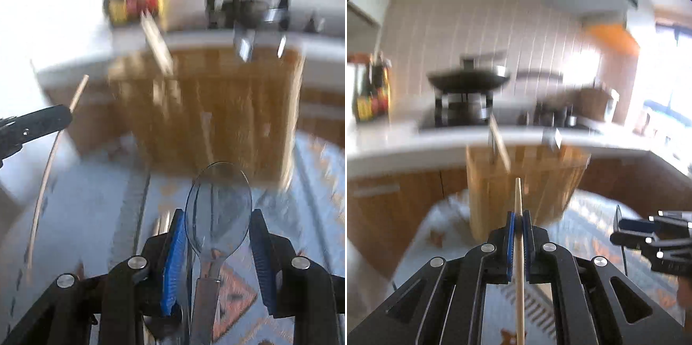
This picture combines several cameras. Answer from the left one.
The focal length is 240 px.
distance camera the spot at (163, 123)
Around 9.7 inches.
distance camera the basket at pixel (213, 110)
Around 8.1 inches.
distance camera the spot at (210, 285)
Around 4.3 inches.
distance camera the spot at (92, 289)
Around 3.0 inches.
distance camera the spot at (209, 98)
Around 7.8 inches.
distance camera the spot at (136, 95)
Around 9.1 inches.
